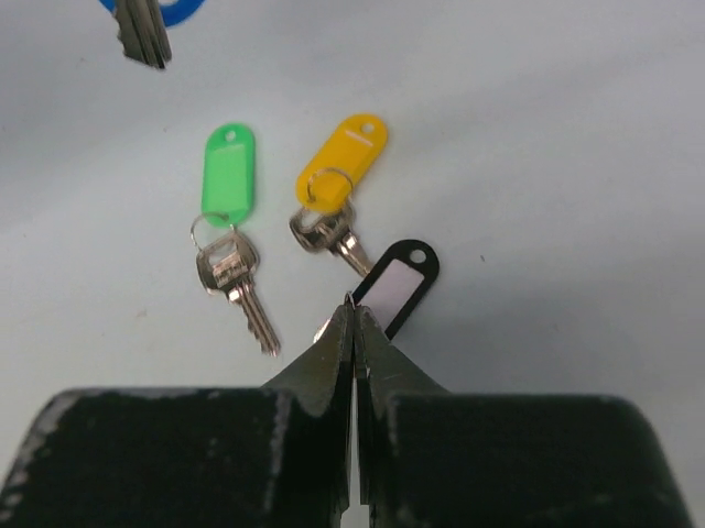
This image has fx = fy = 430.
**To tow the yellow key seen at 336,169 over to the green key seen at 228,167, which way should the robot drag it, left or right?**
left

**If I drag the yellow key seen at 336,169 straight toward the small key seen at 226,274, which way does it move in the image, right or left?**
left

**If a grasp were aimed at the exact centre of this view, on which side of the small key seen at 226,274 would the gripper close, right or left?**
right

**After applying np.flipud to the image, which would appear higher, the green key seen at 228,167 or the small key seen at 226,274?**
the small key

